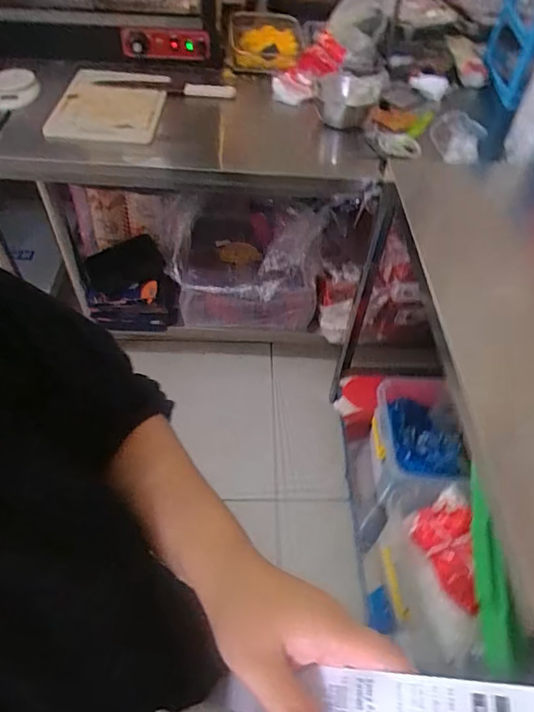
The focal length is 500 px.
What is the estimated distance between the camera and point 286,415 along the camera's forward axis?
1653 millimetres

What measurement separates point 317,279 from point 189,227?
16.85 inches

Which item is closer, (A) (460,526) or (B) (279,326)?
(A) (460,526)

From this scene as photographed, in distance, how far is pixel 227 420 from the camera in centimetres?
172.0

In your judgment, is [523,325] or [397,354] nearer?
[523,325]

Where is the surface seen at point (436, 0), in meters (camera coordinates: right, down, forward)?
(0.543, -1.140, 1.595)

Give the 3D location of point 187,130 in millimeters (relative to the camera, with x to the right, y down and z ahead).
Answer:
(-199, -563, 1245)

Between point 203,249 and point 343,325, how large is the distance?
1.685 feet

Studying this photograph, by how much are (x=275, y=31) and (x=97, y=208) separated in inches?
31.01

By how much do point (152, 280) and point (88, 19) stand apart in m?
0.74

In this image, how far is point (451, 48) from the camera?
1.53 m

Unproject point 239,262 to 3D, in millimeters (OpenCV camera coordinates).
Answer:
(-87, -297, 1572)

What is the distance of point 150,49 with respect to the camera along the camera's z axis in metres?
1.38

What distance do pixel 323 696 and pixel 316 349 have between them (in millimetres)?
1503

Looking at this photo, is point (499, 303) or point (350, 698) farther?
point (499, 303)

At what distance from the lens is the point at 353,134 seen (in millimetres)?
1247

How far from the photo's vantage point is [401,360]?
1.63 meters

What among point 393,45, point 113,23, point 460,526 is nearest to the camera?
point 460,526

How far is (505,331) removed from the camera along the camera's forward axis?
1.48 metres

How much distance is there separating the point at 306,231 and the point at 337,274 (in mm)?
190

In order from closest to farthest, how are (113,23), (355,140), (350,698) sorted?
(350,698), (355,140), (113,23)

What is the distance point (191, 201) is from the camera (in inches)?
58.61

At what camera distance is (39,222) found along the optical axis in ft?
4.00
